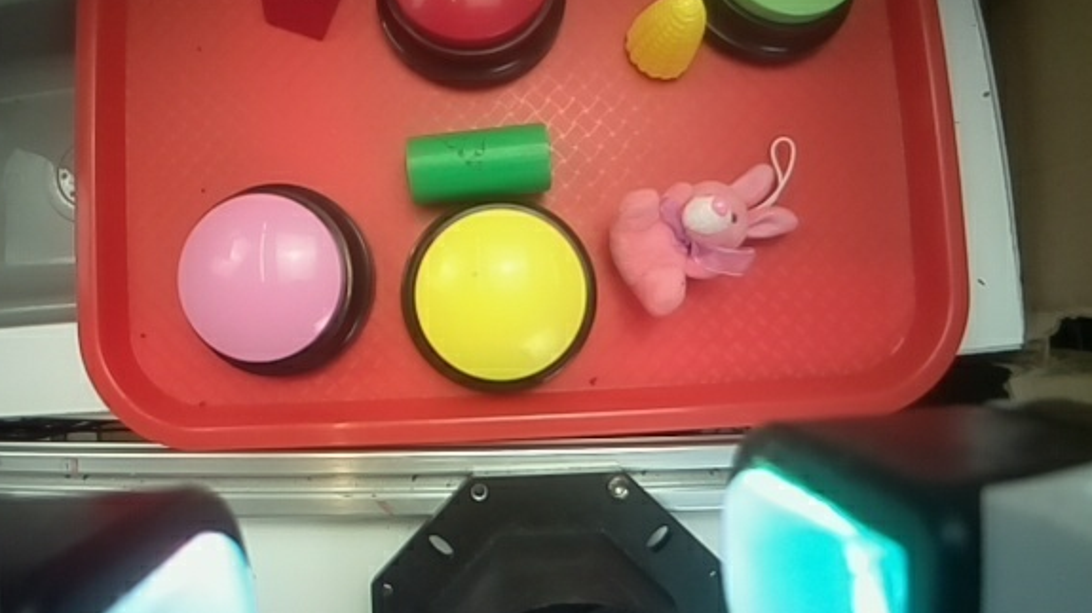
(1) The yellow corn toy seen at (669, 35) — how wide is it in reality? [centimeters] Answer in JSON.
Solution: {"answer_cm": 4.2}
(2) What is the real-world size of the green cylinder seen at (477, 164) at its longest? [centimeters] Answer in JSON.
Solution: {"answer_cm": 6.4}
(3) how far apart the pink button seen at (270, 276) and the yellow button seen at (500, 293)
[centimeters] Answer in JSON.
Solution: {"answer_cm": 9.8}
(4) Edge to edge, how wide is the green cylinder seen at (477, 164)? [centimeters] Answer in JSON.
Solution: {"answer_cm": 3.1}
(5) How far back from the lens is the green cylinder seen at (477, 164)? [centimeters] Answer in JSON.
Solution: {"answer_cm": 27.7}
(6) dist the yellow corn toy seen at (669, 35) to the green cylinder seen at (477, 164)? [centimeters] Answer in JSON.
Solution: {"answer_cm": 10.3}
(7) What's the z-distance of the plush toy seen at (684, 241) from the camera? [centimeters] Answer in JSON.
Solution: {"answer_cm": 27.8}
